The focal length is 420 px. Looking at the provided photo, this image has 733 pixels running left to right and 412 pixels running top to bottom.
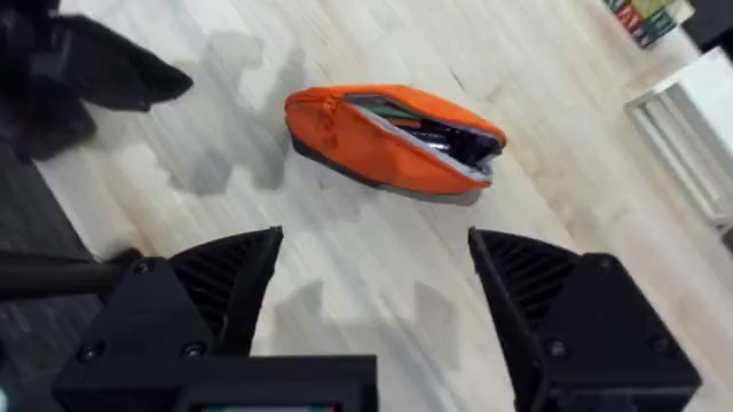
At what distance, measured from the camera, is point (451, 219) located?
48.2 cm

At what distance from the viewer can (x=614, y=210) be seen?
1.666 ft

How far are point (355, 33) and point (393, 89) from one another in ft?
0.49

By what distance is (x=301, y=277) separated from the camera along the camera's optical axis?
0.45 metres

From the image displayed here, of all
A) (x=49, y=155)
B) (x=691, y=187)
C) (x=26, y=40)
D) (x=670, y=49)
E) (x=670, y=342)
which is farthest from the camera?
(x=670, y=49)

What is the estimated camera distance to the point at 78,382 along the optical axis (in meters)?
0.10

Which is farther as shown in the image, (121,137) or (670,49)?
(670,49)

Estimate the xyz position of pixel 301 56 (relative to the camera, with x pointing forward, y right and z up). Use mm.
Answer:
(493, -82, 169)

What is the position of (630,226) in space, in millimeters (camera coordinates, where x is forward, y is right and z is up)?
(507, 313, -32)

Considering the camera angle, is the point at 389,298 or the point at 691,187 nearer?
the point at 389,298

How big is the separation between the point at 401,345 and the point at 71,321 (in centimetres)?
111.5

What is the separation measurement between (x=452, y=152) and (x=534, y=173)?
0.399 ft

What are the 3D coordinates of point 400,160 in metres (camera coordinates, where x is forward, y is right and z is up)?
(0.418, 0.029, 0.039)

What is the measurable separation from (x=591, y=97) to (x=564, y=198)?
0.14 m

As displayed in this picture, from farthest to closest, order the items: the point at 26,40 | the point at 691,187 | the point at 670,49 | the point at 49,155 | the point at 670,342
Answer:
1. the point at 670,49
2. the point at 691,187
3. the point at 49,155
4. the point at 26,40
5. the point at 670,342

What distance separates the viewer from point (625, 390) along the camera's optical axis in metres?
0.10

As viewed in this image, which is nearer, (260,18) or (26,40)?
(26,40)

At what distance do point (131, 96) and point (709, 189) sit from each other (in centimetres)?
61.4

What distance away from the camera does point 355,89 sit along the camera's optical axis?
38.7 centimetres

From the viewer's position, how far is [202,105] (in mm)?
469

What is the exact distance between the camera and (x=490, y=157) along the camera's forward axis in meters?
0.45

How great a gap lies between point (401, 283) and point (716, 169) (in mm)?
398

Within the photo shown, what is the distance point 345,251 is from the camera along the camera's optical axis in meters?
0.46
